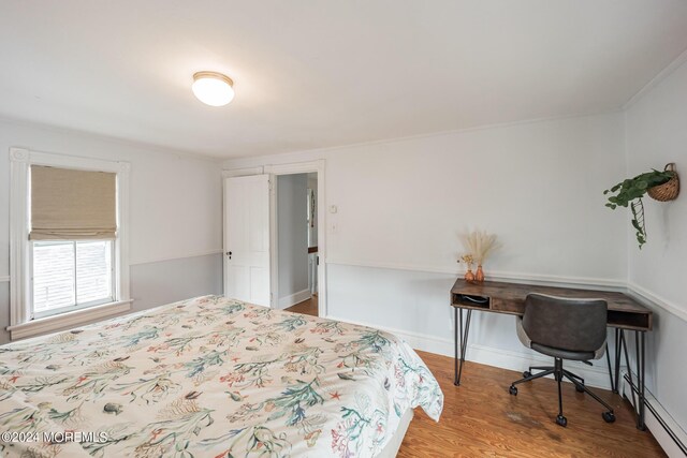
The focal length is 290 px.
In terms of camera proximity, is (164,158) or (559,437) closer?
(559,437)

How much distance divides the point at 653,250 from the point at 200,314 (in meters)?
3.18

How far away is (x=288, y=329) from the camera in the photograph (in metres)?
1.83

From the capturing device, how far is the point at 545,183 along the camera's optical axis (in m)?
2.54

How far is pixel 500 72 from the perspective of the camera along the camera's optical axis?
5.67ft

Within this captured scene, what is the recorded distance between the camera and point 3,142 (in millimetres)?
2441

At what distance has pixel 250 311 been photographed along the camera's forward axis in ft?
7.13

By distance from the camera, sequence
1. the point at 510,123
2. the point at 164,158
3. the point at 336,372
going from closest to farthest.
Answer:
the point at 336,372 → the point at 510,123 → the point at 164,158

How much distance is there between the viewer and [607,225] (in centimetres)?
237

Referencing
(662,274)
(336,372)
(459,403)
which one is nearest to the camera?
(336,372)

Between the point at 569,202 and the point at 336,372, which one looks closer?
the point at 336,372

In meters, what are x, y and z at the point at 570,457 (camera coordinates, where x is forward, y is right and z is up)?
(1.70, 1.34, -1.35)

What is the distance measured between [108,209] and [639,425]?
15.9 ft

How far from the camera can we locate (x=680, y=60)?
1.57m

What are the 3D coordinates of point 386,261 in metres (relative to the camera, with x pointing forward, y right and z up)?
(3.27, 0.49, -0.37)

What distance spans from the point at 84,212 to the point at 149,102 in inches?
62.6

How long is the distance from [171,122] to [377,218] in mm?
2236

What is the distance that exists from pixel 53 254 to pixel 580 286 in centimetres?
482

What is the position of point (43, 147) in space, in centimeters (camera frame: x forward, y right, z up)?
(265, -276, 75)

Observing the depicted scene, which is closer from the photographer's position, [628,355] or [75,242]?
[628,355]

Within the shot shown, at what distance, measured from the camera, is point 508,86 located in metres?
1.92

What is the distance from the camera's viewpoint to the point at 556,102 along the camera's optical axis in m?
2.19

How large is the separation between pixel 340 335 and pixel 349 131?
2.00m
